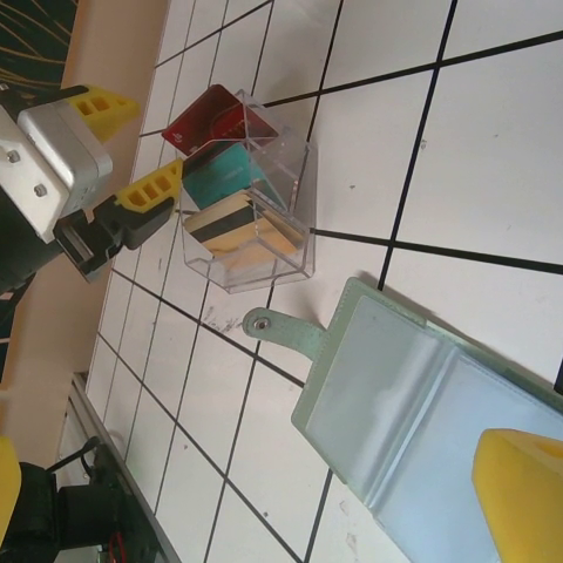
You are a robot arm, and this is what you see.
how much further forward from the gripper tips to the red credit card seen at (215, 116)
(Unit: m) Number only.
0.276
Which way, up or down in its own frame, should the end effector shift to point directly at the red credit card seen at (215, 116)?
up
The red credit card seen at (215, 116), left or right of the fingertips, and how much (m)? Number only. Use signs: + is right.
-0.016
